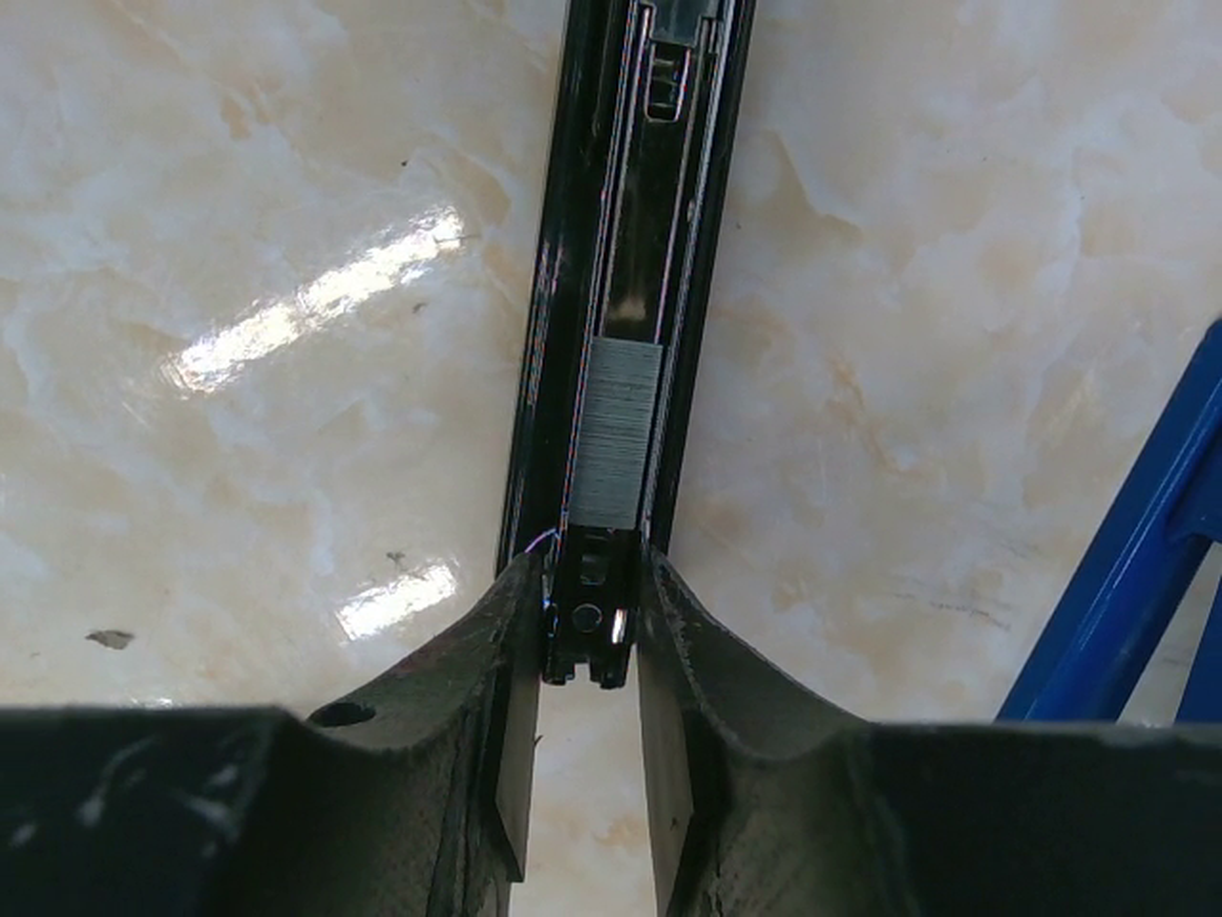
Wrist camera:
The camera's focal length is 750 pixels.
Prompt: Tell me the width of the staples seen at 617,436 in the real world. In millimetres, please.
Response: 14 millimetres.

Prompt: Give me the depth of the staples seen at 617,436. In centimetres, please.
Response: 14.2 centimetres.

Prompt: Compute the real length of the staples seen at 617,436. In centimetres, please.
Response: 3.6 centimetres.

